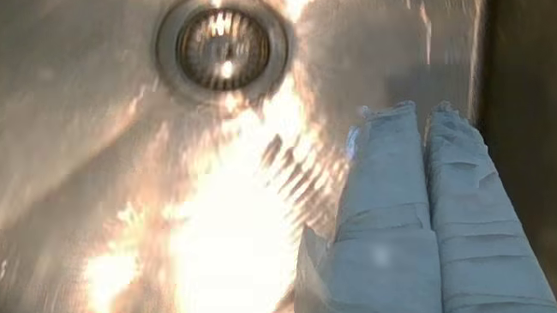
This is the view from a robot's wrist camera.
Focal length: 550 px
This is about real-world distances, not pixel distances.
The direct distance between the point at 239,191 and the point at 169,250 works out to 8 cm.
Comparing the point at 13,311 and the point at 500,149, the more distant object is the point at 13,311.
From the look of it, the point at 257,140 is 52 cm from the camera.
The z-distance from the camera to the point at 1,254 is 52 cm.
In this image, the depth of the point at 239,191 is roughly 52 cm.
